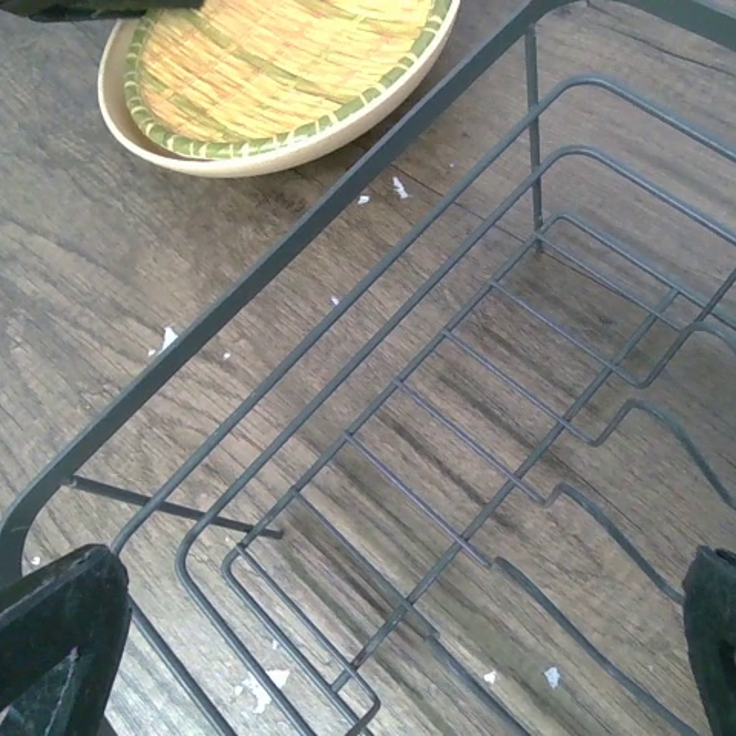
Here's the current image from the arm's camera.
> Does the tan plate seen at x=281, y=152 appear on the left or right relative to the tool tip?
left
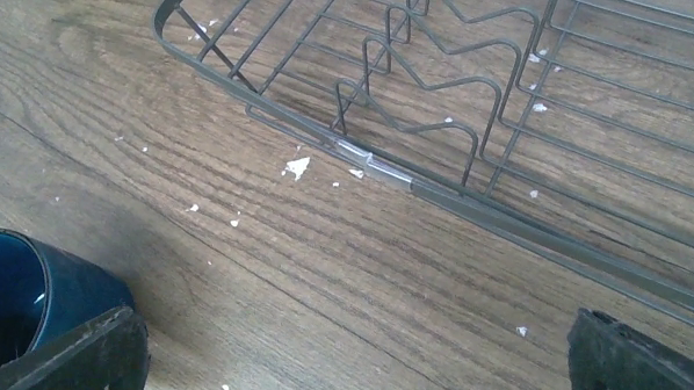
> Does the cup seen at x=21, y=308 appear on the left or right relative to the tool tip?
left
